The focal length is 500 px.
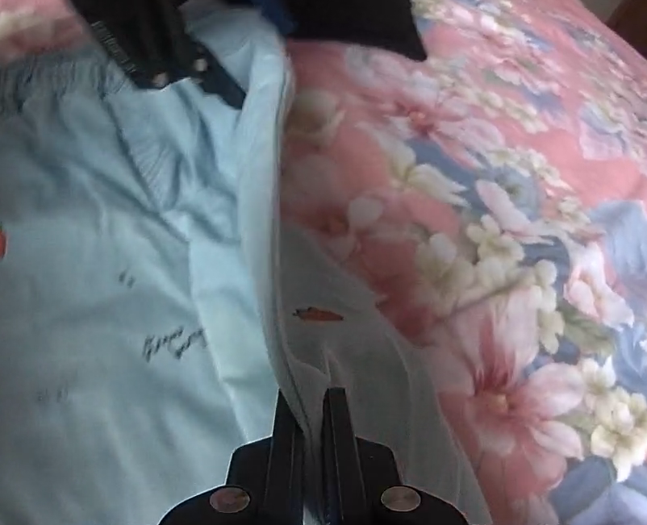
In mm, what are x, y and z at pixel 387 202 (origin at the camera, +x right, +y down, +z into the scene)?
(43, -41, 333)

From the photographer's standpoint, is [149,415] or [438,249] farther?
[438,249]

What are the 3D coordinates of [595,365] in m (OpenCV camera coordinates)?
(0.186, 0.069, 0.299)

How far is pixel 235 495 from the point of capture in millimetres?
79

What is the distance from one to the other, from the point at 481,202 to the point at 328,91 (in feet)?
0.497

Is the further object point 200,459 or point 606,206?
point 606,206

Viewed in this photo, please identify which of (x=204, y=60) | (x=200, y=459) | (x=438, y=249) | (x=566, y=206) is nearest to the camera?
(x=200, y=459)

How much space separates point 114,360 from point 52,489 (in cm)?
6.5

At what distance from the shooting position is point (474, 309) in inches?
11.64

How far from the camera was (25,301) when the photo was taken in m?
0.202

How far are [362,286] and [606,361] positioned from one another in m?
0.186

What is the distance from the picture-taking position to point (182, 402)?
0.659ft

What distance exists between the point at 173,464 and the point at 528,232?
297mm

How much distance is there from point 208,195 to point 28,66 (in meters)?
0.178

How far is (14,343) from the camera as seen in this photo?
18.9 cm

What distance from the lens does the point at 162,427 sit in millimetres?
191

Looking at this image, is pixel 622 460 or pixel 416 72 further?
pixel 416 72

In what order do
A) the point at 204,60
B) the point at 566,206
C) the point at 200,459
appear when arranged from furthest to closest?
1. the point at 566,206
2. the point at 204,60
3. the point at 200,459

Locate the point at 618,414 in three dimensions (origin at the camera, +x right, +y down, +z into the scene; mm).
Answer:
(197, 100, 280)

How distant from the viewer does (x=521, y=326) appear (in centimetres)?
29.8

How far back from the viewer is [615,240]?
0.393 metres

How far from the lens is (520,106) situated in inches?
19.76

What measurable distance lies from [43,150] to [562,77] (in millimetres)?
646
